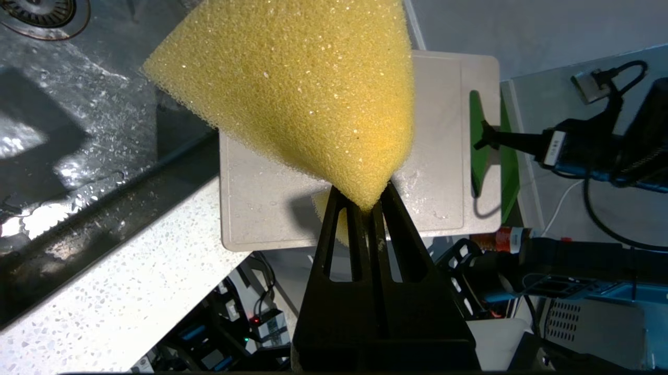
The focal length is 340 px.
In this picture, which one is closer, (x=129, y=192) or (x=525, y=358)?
(x=525, y=358)

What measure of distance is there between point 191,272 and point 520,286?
1.678ft

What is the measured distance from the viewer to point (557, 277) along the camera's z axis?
1.685 ft

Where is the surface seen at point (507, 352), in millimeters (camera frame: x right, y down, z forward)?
(156, 143, 303)

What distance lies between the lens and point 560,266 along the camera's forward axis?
0.511 m

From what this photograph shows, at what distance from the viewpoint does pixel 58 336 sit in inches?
11.07

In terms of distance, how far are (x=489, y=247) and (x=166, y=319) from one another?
709 mm

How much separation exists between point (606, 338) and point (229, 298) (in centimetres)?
120.8

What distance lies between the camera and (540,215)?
111.1 centimetres

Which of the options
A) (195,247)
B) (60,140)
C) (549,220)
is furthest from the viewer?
(549,220)

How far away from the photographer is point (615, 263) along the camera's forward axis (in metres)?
0.471

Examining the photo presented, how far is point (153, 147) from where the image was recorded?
53.5 cm

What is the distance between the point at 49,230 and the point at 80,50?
9.98 inches

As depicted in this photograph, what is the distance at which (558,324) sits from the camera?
1.167m

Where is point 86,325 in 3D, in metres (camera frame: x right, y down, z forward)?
(-0.217, 0.116, 0.295)

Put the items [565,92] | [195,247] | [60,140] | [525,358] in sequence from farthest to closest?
[565,92], [60,140], [195,247], [525,358]

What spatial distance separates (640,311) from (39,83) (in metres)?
1.563

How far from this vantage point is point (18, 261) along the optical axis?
0.423m

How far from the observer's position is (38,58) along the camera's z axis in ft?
1.449

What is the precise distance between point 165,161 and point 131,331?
298 mm

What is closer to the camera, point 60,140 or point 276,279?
point 60,140

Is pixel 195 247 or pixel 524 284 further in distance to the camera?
pixel 524 284

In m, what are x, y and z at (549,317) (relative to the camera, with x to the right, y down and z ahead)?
(0.760, 0.436, 1.183)
